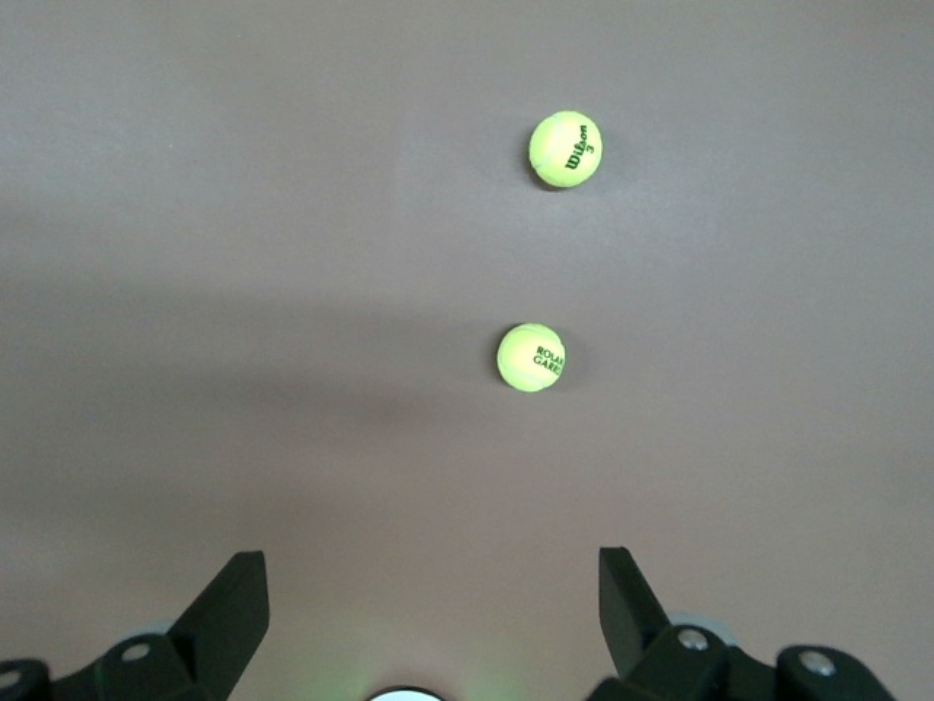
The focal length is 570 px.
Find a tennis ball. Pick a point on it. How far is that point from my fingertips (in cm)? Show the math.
Where the fingertips would meet: pixel (433, 558), depth ≈ 16.4 cm
Tennis ball: pixel (565, 146), depth ≈ 51.2 cm
Ahead = object depth − fingertip depth = 51.2 − 16.4 = 34.8 cm
Right of the fingertips ≈ 9.7 cm
Down from the fingertips ≈ -24.7 cm
Straight-line distance = √(ahead² + right² + down²) = √(34.8² + 9.7² + (-24.7)²) = 43.8 cm
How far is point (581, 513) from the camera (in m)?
0.643
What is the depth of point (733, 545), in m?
0.646
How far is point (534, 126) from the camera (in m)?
0.561
